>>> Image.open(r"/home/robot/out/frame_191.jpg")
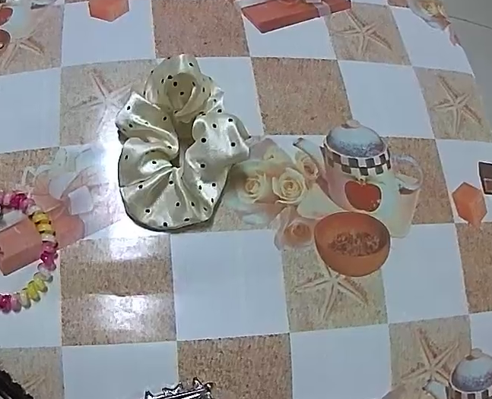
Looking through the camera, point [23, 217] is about 26.6 cm away.
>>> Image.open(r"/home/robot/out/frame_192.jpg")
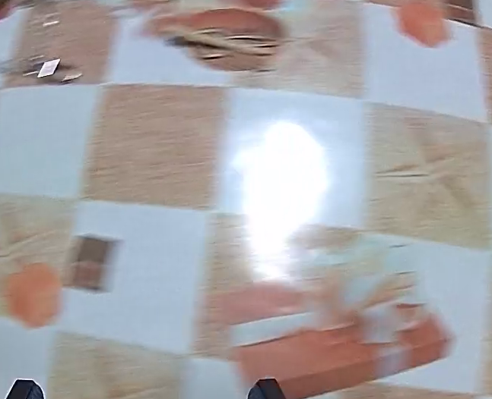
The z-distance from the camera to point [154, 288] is 20.3 cm.
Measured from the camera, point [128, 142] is 22.5 cm away.
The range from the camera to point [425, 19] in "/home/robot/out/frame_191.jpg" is 37.8 cm.
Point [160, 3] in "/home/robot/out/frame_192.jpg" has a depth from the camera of 24.9 cm.
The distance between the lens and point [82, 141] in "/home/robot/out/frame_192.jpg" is 22.7 cm.
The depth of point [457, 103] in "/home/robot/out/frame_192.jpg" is 22.1 cm.
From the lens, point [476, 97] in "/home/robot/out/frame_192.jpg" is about 22.1 cm away.
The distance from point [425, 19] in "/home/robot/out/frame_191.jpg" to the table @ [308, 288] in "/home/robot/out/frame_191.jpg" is 26.8 cm.
